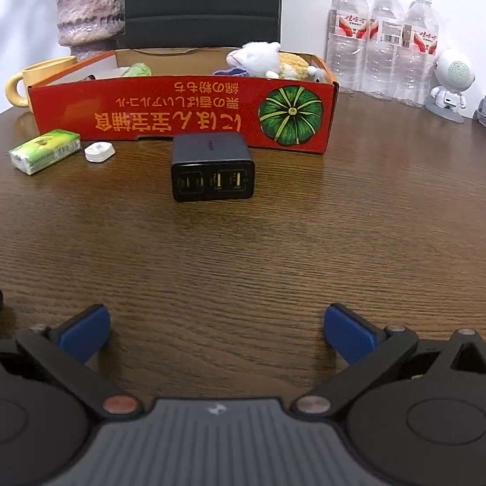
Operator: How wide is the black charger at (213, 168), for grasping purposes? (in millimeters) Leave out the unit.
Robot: 58
